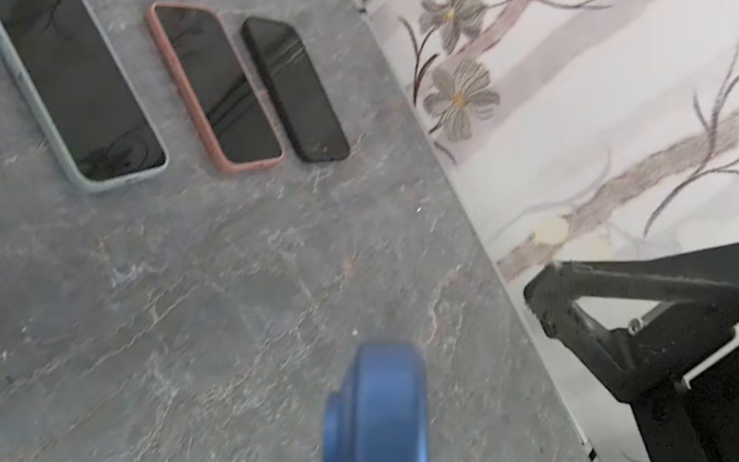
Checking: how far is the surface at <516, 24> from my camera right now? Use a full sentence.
The range from the camera to the surface at <516, 24> is 80.0 centimeters.
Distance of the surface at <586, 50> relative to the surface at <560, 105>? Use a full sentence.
The distance separating the surface at <560, 105> and the surface at <586, 50> is roughly 6.9 centimeters.
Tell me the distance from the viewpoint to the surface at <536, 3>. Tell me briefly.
The scene depth at the surface at <536, 3> is 78.2 centimeters.
